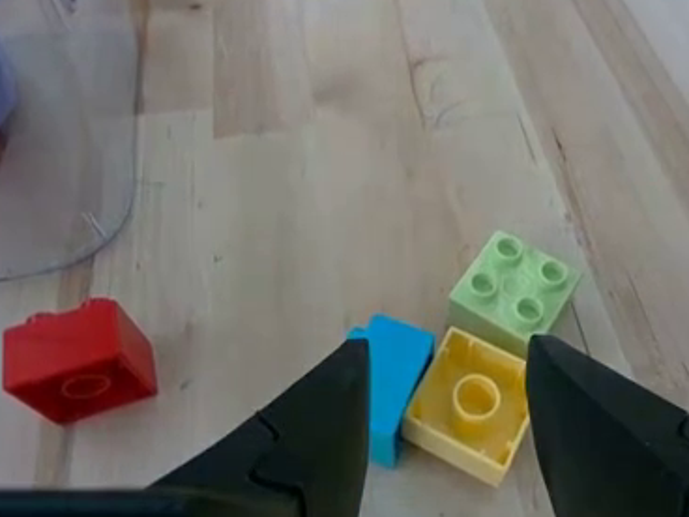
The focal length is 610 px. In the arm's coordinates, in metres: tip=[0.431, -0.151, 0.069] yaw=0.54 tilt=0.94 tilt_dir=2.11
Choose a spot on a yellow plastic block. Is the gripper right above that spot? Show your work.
Yellow plastic block: pixel (470, 403)
Going straight down, the gripper lands at: (431, 477)
Gap right in the picture ≈ 0.010 m
Gap up in the picture ≈ 0.017 m
Picture right, in the arm's axes = (cos(yaw), sin(yaw)) = (cos(0.54), sin(0.54)) = (0.858, 0.514)
Picture up, in the arm's axes = (-sin(yaw), cos(yaw)) = (-0.514, 0.858)
Move = gap right · picture right + gap up · picture up = 0.010 · (0.858, 0.514) + 0.017 · (-0.514, 0.858) = (0.000, 0.020) m
New position = tip + move = (0.431, -0.151) + (0.000, 0.020) = (0.431, -0.131) m
Distance to move = √(0.000² + 0.020²) = 0.02000 m
Lined up (within 0.02 m)? 0.02000 ≥ 0.02, so no
